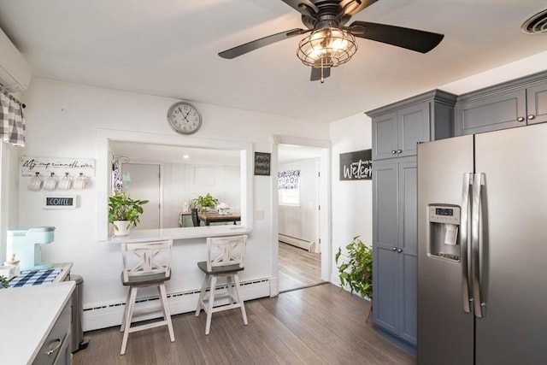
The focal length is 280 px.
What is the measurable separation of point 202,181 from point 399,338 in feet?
21.2

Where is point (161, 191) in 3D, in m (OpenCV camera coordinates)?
(-2.96, 0.25, 7.37)

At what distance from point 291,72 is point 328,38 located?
1.05 meters

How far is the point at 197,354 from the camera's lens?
234cm

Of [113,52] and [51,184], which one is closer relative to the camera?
[113,52]

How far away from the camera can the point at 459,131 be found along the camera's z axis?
7.81 ft

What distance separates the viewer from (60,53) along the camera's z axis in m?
2.06

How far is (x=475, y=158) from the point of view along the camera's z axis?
1.75 m

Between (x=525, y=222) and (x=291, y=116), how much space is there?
274cm

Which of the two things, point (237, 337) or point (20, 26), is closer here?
point (20, 26)

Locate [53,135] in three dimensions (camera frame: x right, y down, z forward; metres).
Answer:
(-2.03, -0.43, 2.56)

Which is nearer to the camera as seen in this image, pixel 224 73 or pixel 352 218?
pixel 224 73

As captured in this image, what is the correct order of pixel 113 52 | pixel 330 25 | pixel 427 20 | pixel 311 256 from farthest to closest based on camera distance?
pixel 311 256, pixel 113 52, pixel 427 20, pixel 330 25

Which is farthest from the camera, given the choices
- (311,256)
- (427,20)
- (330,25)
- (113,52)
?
(311,256)

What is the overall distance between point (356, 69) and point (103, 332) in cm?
335

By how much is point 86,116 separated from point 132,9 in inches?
60.9

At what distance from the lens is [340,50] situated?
4.65 ft

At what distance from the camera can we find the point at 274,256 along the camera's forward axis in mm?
3668

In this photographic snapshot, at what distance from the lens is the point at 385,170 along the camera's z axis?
261 centimetres

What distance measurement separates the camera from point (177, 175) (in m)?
7.61

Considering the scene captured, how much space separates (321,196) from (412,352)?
226 centimetres

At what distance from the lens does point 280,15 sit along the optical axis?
1603 mm

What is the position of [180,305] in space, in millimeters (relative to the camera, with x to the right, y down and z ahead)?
(-1029, 1366, 3082)
